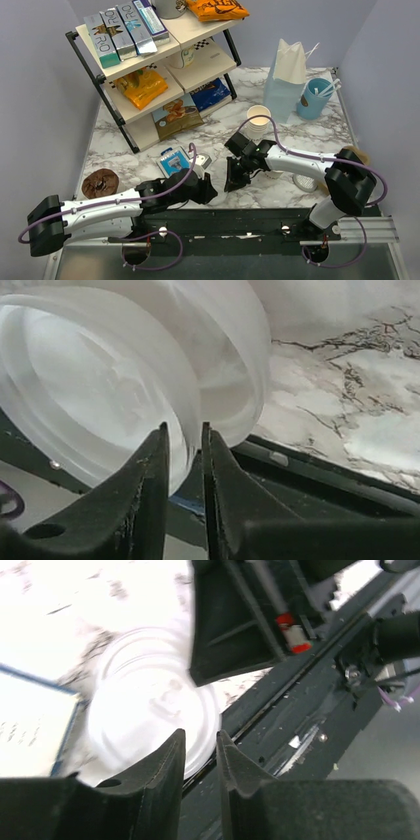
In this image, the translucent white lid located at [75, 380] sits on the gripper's left.
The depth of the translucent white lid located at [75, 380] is 18.0 cm.
